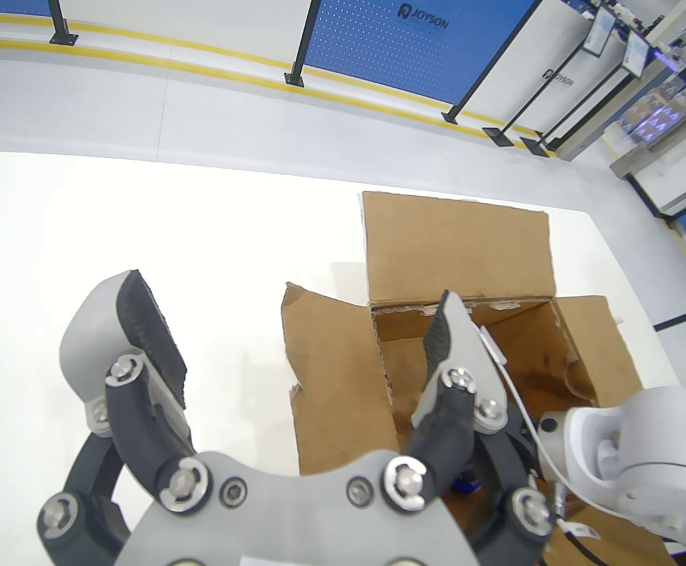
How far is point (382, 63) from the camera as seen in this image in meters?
2.24

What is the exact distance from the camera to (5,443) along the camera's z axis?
243 mm

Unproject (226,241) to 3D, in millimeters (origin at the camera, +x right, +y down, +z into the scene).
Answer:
(-181, -65, 447)

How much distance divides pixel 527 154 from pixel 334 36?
2.31m

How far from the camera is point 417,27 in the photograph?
205.5 centimetres

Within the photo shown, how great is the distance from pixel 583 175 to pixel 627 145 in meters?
1.04

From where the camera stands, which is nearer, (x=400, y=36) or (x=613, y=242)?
(x=400, y=36)

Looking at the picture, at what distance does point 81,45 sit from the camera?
1.51m

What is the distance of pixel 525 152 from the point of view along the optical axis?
319.0cm

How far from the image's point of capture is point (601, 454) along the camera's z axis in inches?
10.20

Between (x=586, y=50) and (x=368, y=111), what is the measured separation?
68.01 inches

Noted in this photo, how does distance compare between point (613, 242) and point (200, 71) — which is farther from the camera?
point (613, 242)

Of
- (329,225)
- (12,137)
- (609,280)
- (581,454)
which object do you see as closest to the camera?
(581,454)

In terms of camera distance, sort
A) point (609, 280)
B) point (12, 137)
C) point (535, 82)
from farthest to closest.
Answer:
point (535, 82) > point (12, 137) > point (609, 280)

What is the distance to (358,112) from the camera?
7.497ft

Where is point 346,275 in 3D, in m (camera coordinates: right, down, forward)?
(0.006, -0.013, 0.514)

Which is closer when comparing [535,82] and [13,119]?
[13,119]

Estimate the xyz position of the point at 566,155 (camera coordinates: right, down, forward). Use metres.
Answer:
(2.495, -1.419, 3.452)

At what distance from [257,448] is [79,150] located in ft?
5.50

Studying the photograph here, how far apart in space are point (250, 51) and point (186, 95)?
637mm

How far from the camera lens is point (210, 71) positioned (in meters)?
1.83

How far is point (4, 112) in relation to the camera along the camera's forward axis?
114.8cm

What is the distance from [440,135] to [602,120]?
73.47 inches
